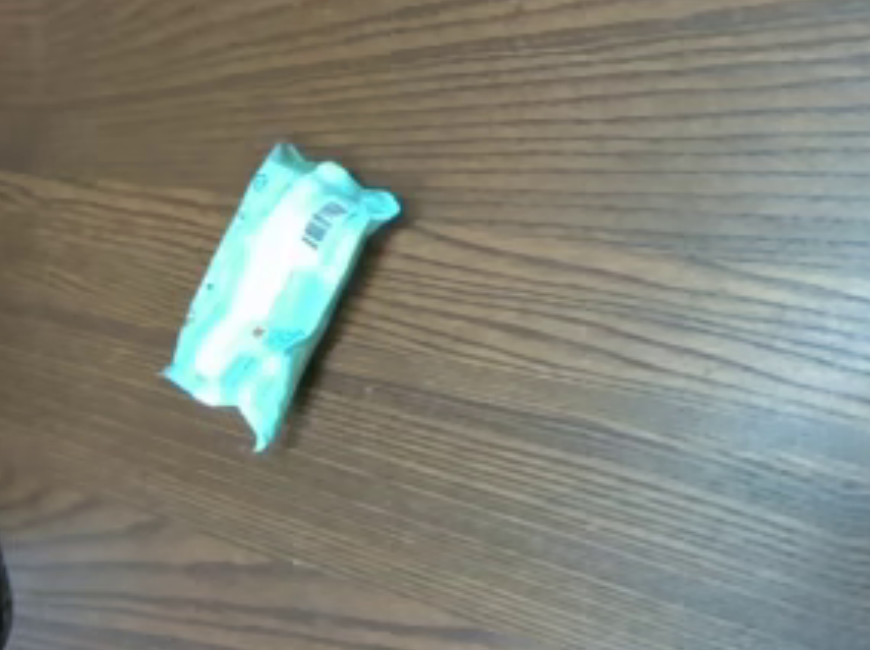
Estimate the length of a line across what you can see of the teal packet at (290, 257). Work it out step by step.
Physical size: about 12.2 cm
Opposite edges: (210, 403), (340, 168)
Apparent size = sqrt((340 - 210)^2 + (403 - 168)^2) = 269 px
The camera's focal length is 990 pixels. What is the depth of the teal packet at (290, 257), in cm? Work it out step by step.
Depth = focal length * physical size / apparent size = 990 * 12.2 / 269 = 44.9 cm
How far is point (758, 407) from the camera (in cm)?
37.6
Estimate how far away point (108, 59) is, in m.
0.56
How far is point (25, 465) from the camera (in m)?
0.54
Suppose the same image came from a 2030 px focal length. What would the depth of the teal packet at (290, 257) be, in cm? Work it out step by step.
Depth = focal length * physical size / apparent size = 2030 * 12.2 / 269 = 92.1 cm
